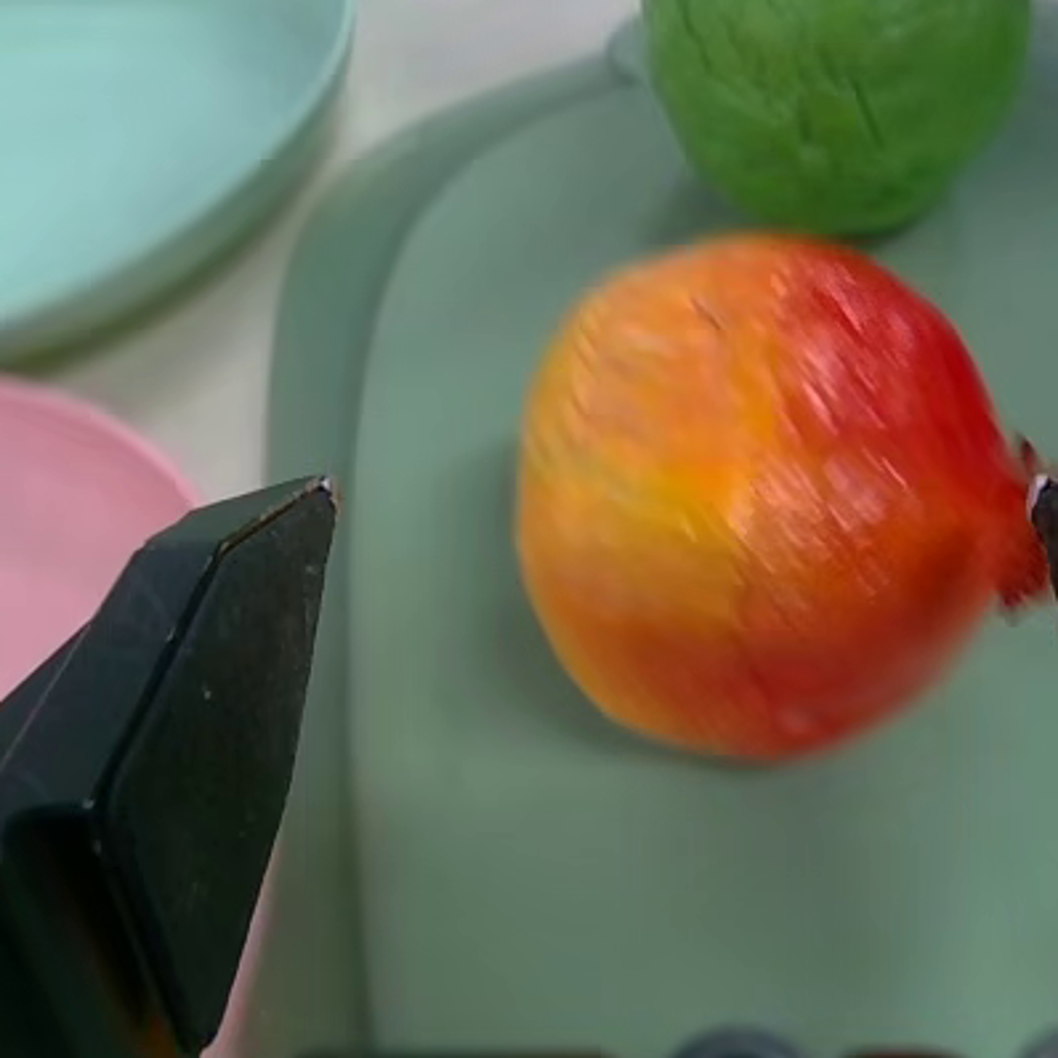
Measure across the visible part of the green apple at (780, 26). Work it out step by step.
Actual size ≈ 6.6 cm
Opposite edges: (647, 26), (1027, 26)
Apparent size = 1027 - 647 = 380 px
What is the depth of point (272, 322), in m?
0.222
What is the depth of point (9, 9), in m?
0.320
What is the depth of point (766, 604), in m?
0.117
